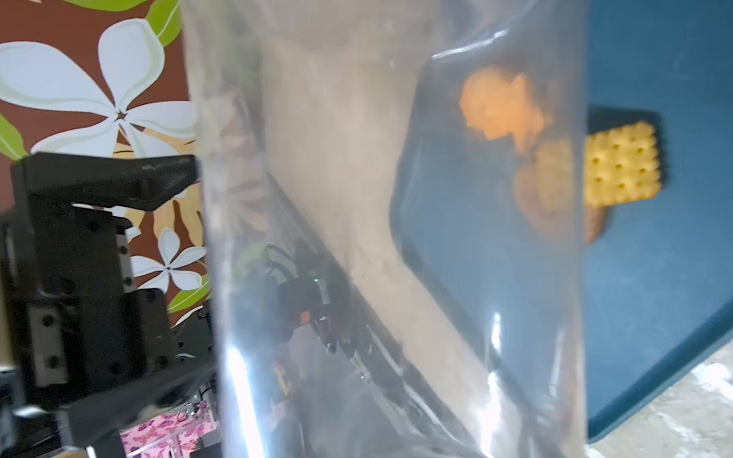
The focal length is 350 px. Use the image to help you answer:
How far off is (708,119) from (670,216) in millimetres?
40

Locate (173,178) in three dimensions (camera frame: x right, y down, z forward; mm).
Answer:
(-111, -27, 219)

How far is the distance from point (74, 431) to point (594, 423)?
276 mm

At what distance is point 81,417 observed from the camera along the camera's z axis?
6.94 inches

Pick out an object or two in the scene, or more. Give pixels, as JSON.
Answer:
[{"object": "jar", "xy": [393, 254]}]

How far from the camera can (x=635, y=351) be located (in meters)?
0.169

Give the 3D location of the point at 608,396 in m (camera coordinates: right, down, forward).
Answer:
(0.142, 0.092, 0.186)

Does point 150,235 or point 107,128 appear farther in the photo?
point 150,235

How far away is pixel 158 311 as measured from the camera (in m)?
0.239

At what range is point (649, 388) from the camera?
16.0 centimetres

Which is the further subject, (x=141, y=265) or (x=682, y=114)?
(x=141, y=265)

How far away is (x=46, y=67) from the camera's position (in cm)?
51.5

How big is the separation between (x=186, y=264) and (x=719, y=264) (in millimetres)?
791

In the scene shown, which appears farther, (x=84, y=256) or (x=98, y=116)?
(x=98, y=116)

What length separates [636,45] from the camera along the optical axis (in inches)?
5.78

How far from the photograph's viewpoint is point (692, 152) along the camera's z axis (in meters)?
0.136

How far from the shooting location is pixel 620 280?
0.557 ft

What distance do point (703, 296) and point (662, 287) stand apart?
0.016 meters
